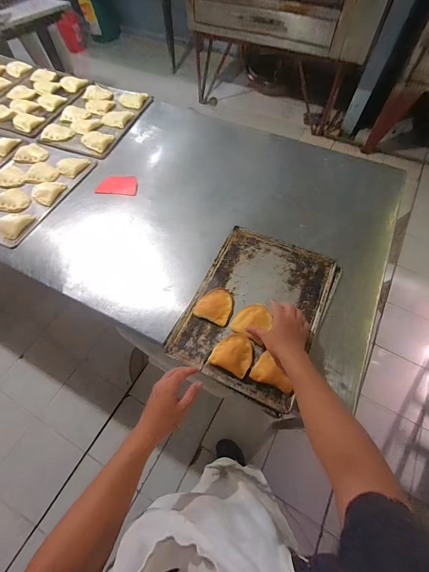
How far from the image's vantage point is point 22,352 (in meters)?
1.421

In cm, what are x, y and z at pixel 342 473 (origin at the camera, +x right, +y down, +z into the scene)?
(19.0, 27.9, 38.3)

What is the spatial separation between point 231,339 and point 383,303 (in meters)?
1.362

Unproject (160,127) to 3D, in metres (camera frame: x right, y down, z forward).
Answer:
(-0.238, -0.701, 1.139)

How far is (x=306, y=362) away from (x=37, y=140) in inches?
52.68

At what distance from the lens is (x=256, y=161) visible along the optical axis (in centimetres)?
95.3

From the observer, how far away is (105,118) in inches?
44.21

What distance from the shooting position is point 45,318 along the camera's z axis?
148.8cm

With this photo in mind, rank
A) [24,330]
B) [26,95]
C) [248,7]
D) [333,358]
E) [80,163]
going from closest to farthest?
1. [333,358]
2. [80,163]
3. [26,95]
4. [24,330]
5. [248,7]

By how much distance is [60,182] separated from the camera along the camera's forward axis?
960mm

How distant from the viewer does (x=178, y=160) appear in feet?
3.401

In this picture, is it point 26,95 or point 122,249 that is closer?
point 122,249

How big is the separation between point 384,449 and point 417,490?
17.6 centimetres

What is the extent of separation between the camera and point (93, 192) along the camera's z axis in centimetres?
93.6

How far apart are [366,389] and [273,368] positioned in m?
1.147

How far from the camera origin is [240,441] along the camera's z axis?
50.09 inches

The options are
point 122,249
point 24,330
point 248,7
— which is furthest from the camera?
point 248,7

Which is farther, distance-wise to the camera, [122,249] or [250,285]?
[122,249]

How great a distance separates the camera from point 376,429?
1.328 m

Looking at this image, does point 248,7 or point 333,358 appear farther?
point 248,7

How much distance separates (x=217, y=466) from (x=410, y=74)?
2638mm

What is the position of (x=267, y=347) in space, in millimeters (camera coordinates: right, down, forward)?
(119, 138, 578)

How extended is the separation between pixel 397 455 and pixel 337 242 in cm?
112.1
